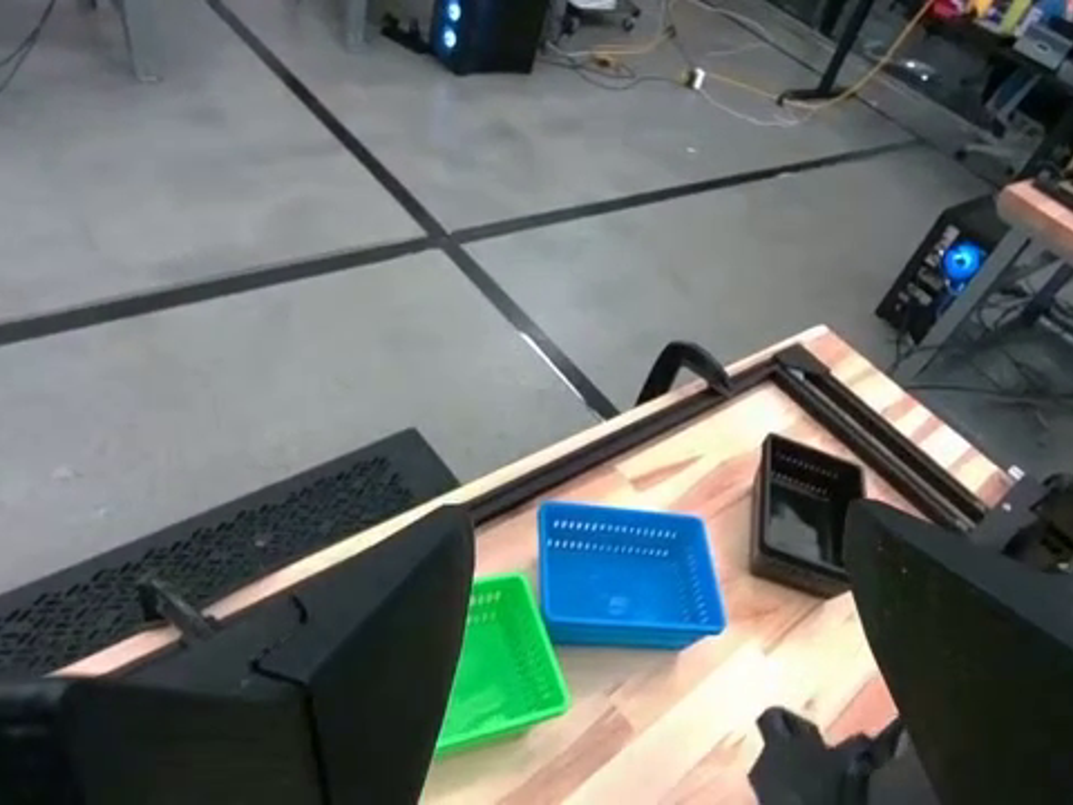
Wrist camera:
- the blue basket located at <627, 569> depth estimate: 67 centimetres.
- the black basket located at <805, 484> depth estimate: 81 centimetres.
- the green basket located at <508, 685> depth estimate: 57 centimetres.
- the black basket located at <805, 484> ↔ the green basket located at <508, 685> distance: 41 centimetres.
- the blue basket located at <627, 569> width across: 15 centimetres.
